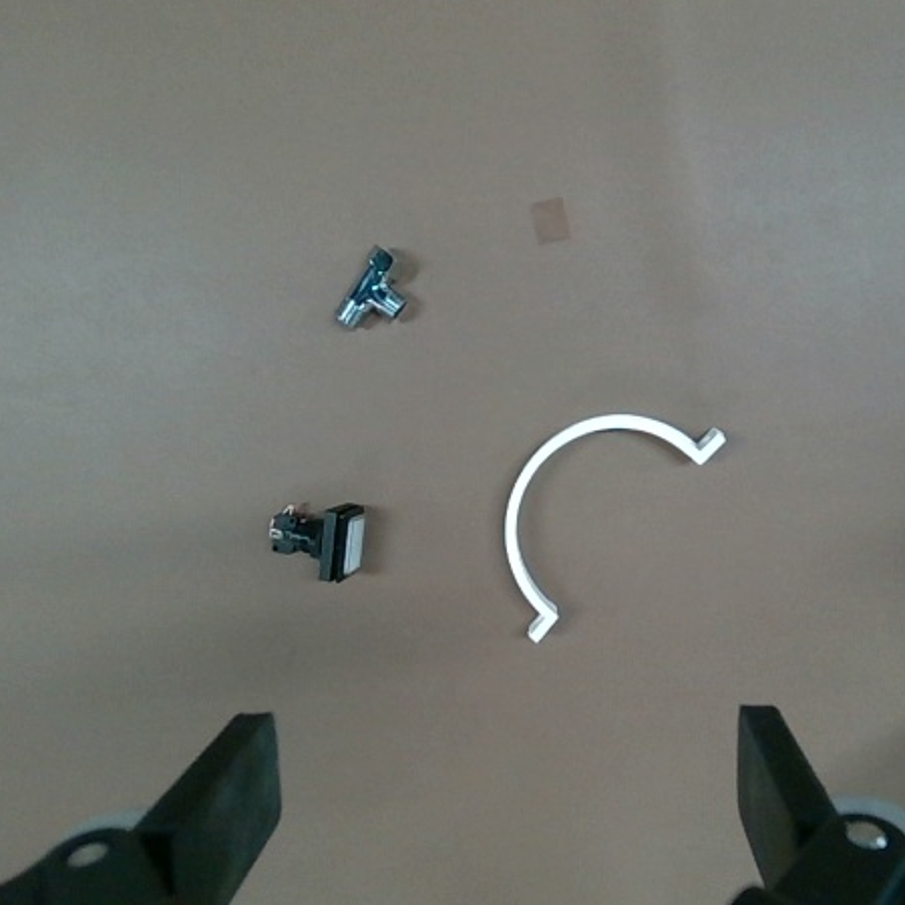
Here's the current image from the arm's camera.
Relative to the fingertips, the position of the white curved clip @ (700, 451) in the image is higher.
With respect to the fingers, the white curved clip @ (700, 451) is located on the right.
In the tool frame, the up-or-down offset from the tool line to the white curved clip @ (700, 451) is 14 mm up.
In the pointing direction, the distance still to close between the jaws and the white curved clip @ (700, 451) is 386 mm.
